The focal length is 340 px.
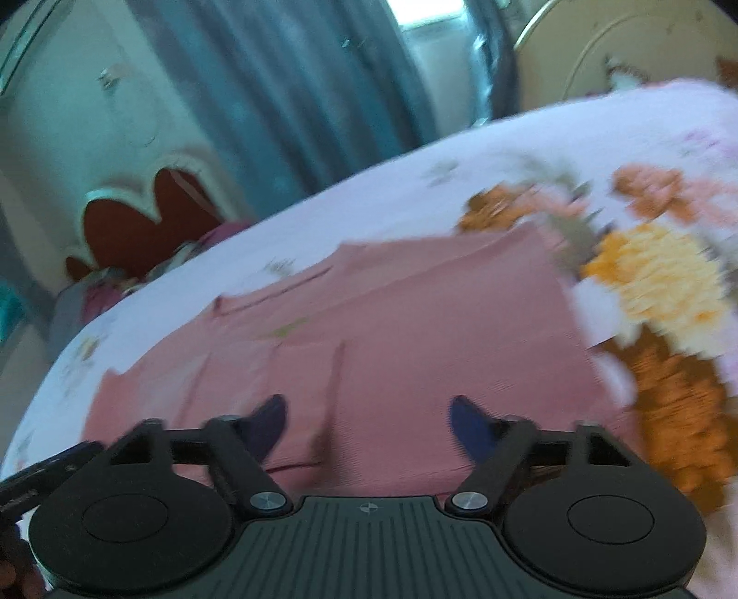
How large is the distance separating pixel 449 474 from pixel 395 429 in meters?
0.04

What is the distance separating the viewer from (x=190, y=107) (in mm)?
1011

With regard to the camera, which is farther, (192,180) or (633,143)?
(192,180)

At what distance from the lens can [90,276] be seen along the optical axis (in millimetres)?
1404

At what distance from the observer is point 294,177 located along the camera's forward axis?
4.084ft

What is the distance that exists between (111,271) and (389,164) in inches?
68.18

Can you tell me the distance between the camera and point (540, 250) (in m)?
0.24

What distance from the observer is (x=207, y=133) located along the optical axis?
1100mm

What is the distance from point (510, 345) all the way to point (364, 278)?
0.15m

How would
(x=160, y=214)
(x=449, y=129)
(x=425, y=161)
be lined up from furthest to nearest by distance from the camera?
(x=160, y=214) → (x=449, y=129) → (x=425, y=161)

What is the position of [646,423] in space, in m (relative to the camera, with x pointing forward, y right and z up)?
(0.131, 0.146, -0.054)

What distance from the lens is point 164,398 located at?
0.30 metres

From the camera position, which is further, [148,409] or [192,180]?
[192,180]

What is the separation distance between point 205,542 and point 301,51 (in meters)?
1.31

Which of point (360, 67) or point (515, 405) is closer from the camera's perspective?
point (515, 405)

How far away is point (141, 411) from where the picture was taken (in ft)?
1.01

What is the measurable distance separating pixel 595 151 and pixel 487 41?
94.3 cm

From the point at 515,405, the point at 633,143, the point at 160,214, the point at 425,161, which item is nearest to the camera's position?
the point at 515,405

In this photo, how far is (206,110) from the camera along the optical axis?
1.03 meters

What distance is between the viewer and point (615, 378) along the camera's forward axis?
0.515 feet

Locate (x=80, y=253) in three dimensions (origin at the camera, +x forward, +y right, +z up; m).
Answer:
(1.474, -1.729, 0.400)

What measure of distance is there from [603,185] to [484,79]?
1.01 meters

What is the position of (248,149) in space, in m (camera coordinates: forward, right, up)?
(1.154, -0.471, 0.665)
